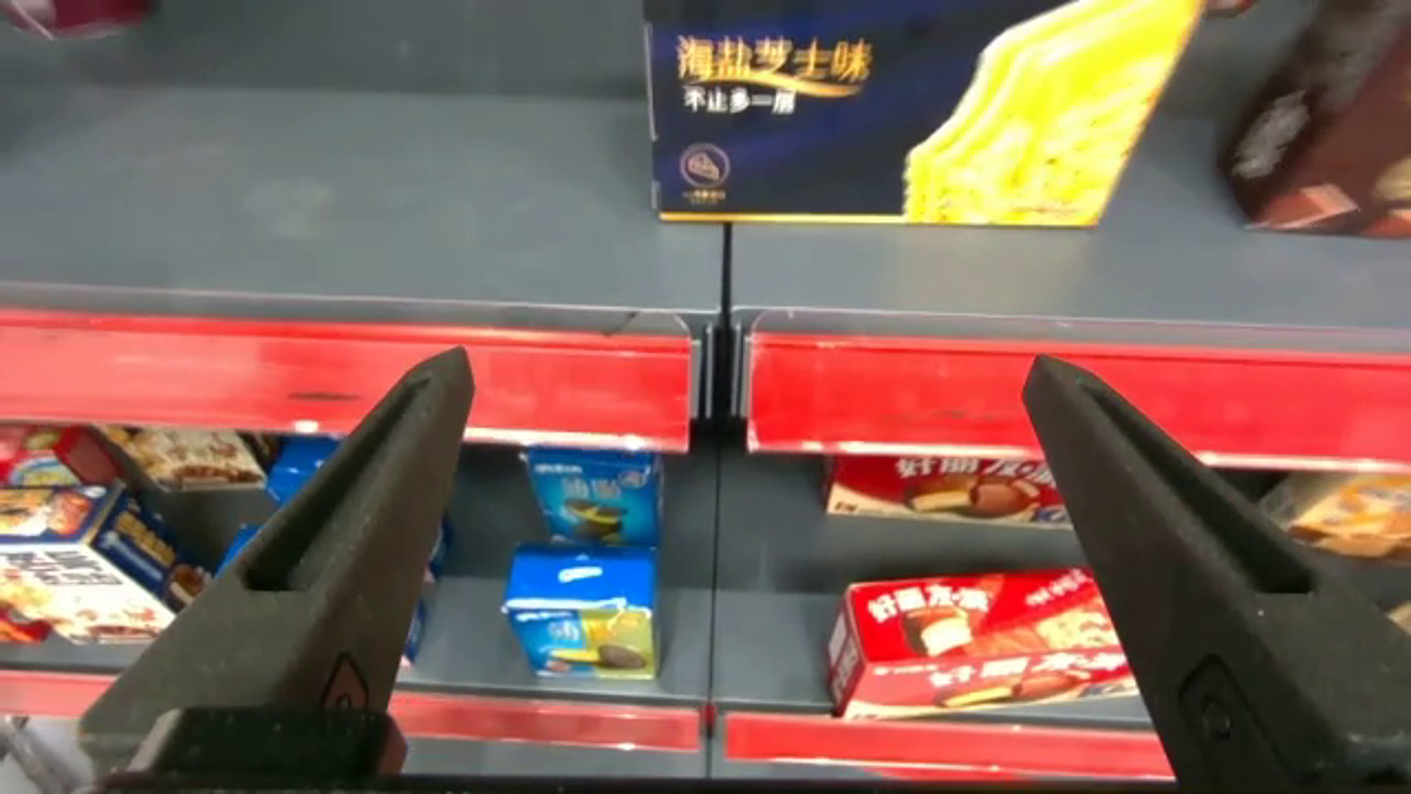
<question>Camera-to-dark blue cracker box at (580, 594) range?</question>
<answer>47.1 centimeters</answer>
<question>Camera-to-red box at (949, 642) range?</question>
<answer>47.4 centimeters</answer>
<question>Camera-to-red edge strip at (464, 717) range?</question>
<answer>55.8 centimeters</answer>
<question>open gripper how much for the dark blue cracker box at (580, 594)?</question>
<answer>9.7 centimeters</answer>
